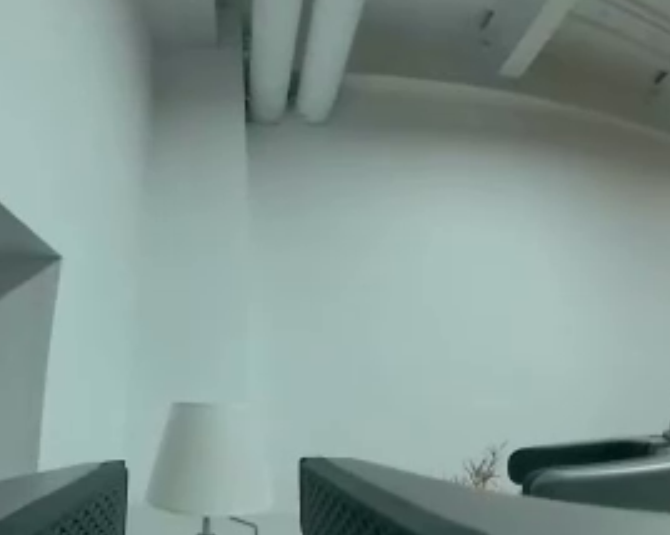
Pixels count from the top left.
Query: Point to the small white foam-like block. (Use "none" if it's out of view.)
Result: none
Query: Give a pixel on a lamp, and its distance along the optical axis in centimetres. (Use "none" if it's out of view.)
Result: column 206, row 483, 47.4 cm
